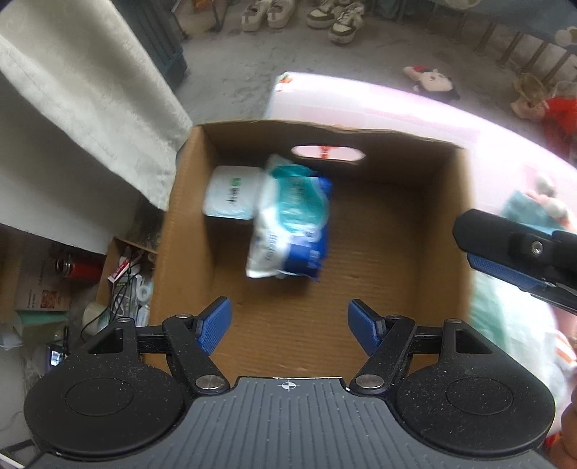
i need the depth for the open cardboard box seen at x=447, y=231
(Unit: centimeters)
The depth is 23.6 cm.
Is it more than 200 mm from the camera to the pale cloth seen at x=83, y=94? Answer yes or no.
yes
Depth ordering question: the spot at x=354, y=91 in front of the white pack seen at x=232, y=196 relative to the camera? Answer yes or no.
no
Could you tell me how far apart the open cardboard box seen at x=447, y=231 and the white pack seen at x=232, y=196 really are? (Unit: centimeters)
Estimated: 22.7 cm.
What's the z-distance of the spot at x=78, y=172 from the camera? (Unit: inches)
Depth: 19.0 in.
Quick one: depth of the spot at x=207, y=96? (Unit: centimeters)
Somewhere near 86.2 cm.
